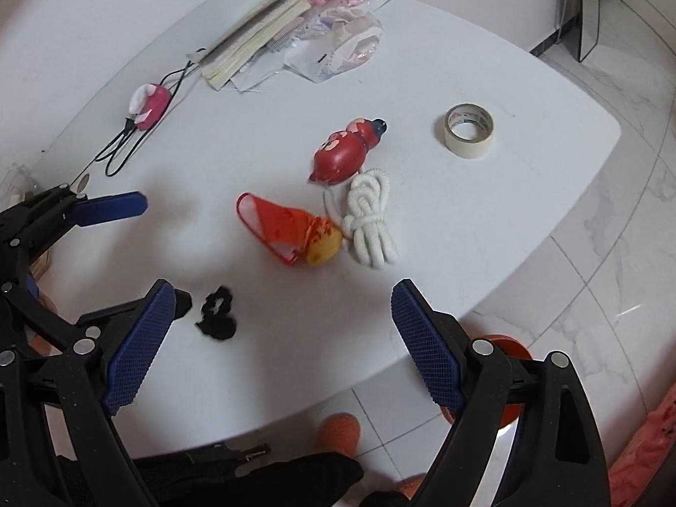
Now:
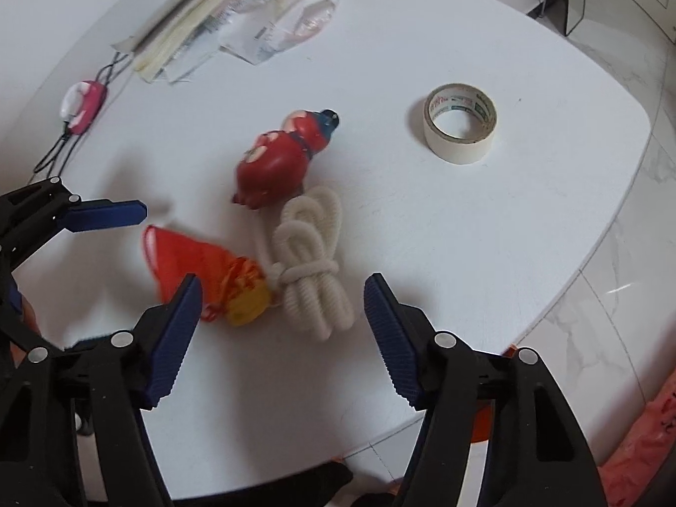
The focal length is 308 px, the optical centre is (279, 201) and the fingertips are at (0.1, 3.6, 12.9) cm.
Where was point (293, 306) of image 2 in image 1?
[360, 243]
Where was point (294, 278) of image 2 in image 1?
[360, 225]
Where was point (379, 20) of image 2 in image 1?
[413, 53]
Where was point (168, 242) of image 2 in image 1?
[262, 205]
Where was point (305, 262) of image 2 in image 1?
[367, 215]
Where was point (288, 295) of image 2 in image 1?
[356, 236]
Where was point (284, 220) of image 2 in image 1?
[353, 187]
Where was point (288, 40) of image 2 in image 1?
[344, 65]
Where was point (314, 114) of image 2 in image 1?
[369, 121]
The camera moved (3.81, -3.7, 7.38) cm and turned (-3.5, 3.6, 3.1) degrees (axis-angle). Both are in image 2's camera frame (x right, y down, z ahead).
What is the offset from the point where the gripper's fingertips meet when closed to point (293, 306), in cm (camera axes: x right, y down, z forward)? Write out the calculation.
In image 1: (360, 243)
Lens distortion: small
With the camera's turn undone = (360, 243) rotated by (3.5, -3.6, -3.1) degrees = (341, 220)
Parallax in y = 220 - 306 = -86 px
Pixels from centre = 220 - 201 = 19 px
Depth = (focal length * move down - pixels from centre * move ahead) / parallax = (308 * (-3.7) - 19 * 7.38) / (-86) = (-1139.6 - 140.22) / (-86) = -1279.82 / (-86) = 14.9 cm
Right of the camera ≈ 0.7 cm
Down from the camera ≈ 5.3 cm
From the fingertips = (right, down, depth) - fingertips = (0.7, 5.3, 14.9) - (0.1, 3.6, 12.9) = (0.6, 1.7, 2.0) cm
Between the fingers? no
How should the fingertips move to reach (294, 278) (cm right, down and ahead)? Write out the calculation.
In image 1: (360, 225)
Lens distortion: small
With the camera's turn undone = (360, 225) rotated by (3.5, -3.6, -3.1) degrees = (340, 202)
Parallax in y = 202 - 278 = -76 px
Pixels from centre = 202 - 201 = 1 px
Depth = (focal length * move down - pixels from centre * move ahead) / parallax = (308 * (-3.7) - 1 * 7.38) / (-76) = (-1139.6 - 7.38) / (-76) = -1146.98 / (-76) = 15.1 cm
Right of the camera = (x - centre x) * depth / focal length = (294 - 279) * 15.1 / 308 = 0.7 cm
Down from the camera = (y - centre y) * depth / focal length = (278 - 201) * 15.1 / 308 = 3.8 cm
From the fingertips = (right, down, depth) - fingertips = (0.7, 3.8, 15.1) - (0.1, 3.6, 12.9) = (0.6, 0.2, 2.2) cm
Between the fingers? no
